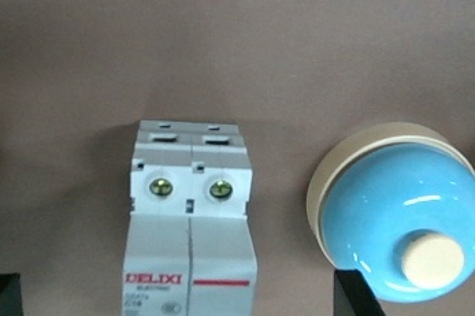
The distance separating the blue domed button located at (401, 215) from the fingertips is 7 cm.
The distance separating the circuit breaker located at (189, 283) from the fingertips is 3 cm.
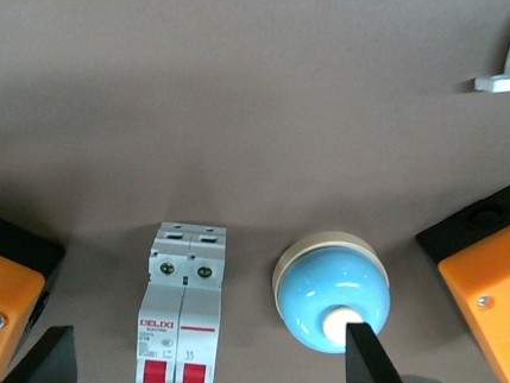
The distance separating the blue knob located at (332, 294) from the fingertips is 8 cm.
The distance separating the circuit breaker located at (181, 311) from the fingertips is 4 cm.
